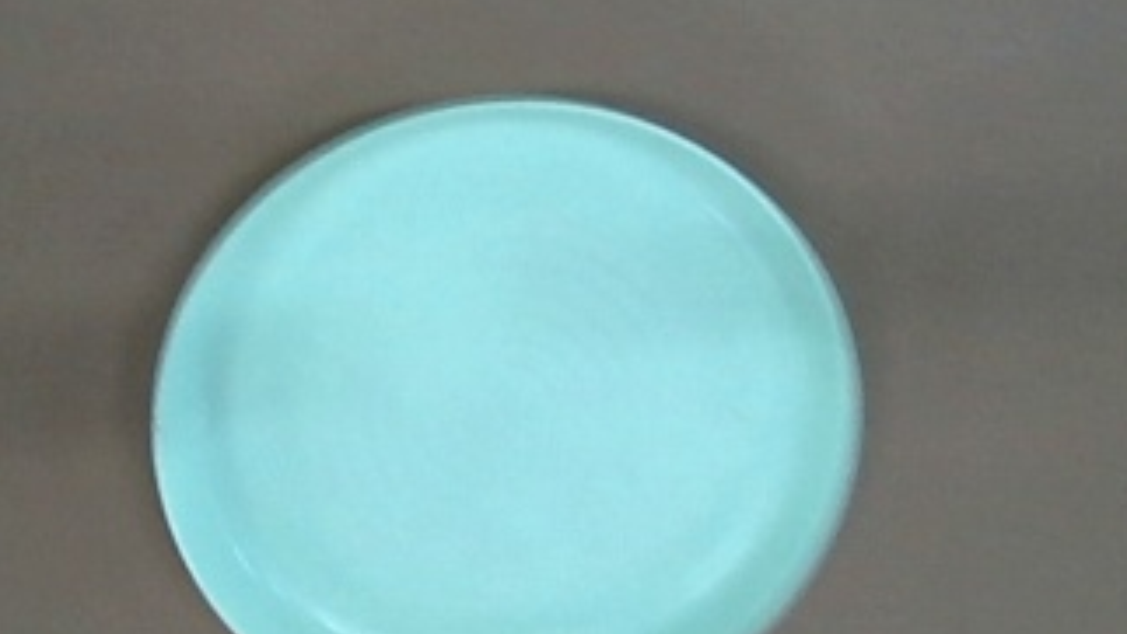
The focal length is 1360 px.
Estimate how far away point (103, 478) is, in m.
0.373
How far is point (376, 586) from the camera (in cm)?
38.5
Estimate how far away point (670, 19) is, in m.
0.339
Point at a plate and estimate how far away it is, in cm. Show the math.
Position in the image: (509, 390)
Edges: (155, 420), (859, 420)
Size in pixels = 859 − 155 = 704 px
Actual size ≈ 19.0 cm
Depth = focal length × actual size ÷ size in pixels = 1360 × 19.0 ÷ 704 = 36.7 cm
